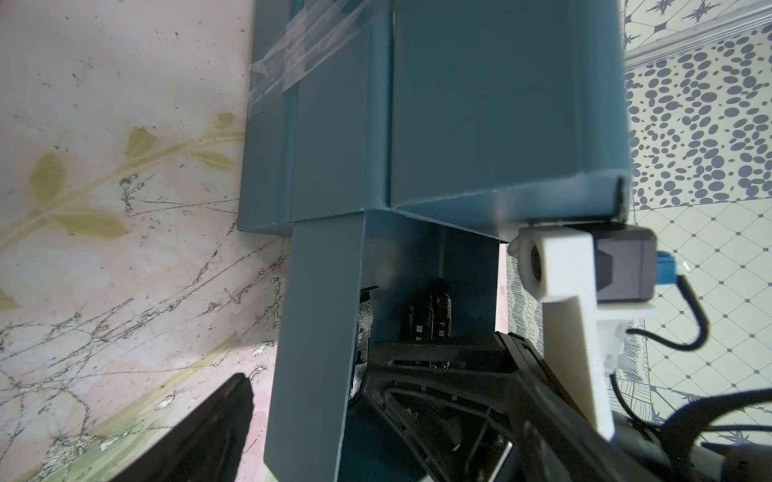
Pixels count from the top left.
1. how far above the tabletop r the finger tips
0.157 m.
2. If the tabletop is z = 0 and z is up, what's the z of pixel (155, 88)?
0.000 m.
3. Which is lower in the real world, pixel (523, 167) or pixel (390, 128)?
Pixel (390, 128).
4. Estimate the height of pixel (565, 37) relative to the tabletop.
0.215 m.
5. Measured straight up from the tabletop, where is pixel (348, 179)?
0.130 m.
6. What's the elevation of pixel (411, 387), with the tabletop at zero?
0.123 m.
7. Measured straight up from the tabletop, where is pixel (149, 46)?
0.000 m.
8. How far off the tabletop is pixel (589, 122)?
0.219 m.
